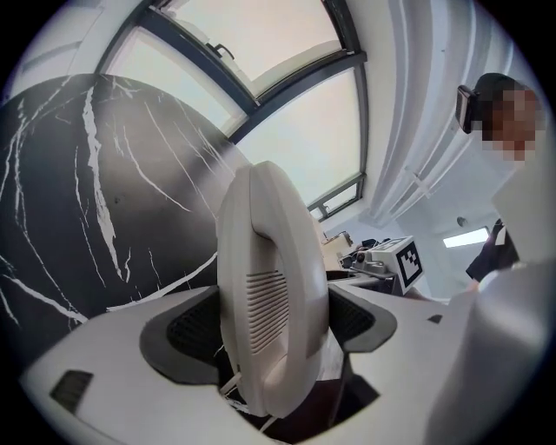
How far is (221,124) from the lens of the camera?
721mm

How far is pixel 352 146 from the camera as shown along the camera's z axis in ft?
4.266

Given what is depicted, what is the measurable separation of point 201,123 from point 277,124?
2.319ft

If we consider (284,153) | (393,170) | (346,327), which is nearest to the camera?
(346,327)

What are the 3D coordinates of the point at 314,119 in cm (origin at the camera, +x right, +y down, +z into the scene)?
(31.7, -86.4, 91.0)

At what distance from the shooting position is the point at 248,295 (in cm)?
8.5

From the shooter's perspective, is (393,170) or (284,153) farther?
(393,170)

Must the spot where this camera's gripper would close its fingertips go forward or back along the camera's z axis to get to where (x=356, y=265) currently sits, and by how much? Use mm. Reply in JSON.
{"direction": "forward", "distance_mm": 92}

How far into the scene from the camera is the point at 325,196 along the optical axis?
1990 millimetres

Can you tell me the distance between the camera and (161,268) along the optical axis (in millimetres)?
108

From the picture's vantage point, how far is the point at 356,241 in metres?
3.170

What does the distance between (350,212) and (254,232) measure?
2976mm

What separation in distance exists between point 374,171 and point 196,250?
2.098m

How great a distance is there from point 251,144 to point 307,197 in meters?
1.217

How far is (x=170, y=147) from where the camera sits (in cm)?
20.0

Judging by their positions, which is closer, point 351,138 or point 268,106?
point 268,106

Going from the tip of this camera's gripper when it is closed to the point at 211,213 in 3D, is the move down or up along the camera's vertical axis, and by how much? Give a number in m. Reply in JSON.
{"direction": "up", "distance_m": 0.070}

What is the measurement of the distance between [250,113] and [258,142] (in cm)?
27.8

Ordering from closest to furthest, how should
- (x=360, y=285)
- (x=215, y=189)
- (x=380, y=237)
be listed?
1. (x=360, y=285)
2. (x=215, y=189)
3. (x=380, y=237)

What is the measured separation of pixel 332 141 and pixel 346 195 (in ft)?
4.721

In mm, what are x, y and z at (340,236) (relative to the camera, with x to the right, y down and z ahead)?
(335, 74, 636)

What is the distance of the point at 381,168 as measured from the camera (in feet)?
4.146

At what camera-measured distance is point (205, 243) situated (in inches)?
7.01

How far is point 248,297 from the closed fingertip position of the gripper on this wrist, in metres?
0.038

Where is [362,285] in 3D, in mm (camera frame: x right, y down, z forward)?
(101, 73, 128)

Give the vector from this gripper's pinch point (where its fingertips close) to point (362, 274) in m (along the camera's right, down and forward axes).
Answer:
(0.120, 0.023, 0.057)
